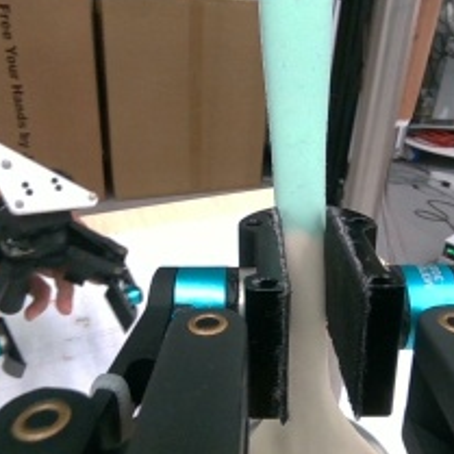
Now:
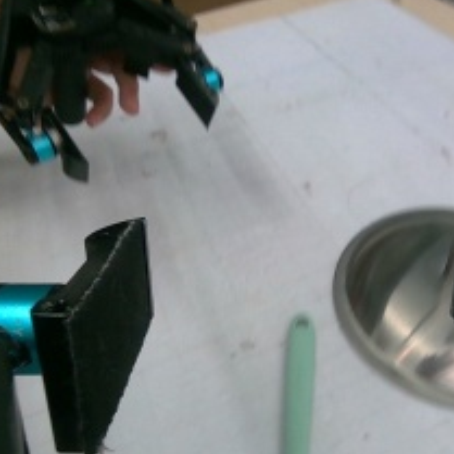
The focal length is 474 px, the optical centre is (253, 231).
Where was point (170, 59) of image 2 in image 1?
[102, 277]
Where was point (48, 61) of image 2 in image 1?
[5, 277]
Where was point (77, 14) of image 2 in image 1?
[37, 244]
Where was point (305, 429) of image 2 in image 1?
out of view
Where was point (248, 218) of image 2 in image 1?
hidden
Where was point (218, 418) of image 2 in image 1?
out of view
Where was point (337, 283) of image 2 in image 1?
out of view
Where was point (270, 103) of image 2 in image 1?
hidden
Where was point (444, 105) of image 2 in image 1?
hidden
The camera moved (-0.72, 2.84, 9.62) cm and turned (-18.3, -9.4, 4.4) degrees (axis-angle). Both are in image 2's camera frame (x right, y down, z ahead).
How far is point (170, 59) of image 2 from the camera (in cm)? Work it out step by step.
Same point in image 1: (102, 277)
Lens distortion: small
With the camera's turn undone = (102, 277) rotated by (18.3, 9.4, -4.4) degrees = (181, 133)
Shift in y = 133 - 59 = 74 px
Pixels from centre = 133 - 231 = -98 px
Depth = (focal length * move down - pixels from centre * move ahead) / shift = (474 * 2.84 - (-98) * 9.62) / 74 = (1346.16 - (-942.76)) / 74 = 2288.92 / 74 = 30.9 cm
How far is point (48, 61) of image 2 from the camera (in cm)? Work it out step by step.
Same point in image 1: (5, 277)
Lens distortion: small
With the camera's turn undone = (5, 277) rotated by (18.3, 9.4, -4.4) degrees = (93, 141)
Shift in y = 141 - 61 = 80 px
Pixels from centre = 141 - 231 = -90 px
Depth = (focal length * move down - pixels from centre * move ahead) / shift = (474 * 2.84 - (-90) * 9.62) / 80 = (1346.16 - (-865.8)) / 80 = 2211.96 / 80 = 27.6 cm
